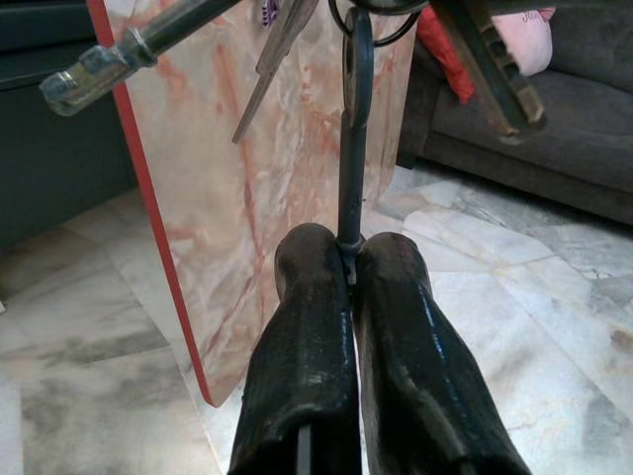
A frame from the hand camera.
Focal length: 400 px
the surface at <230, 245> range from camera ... 526 mm
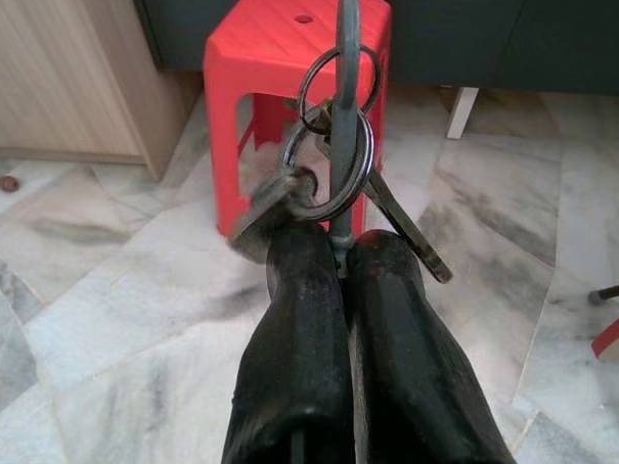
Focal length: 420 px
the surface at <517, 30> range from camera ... 848 mm
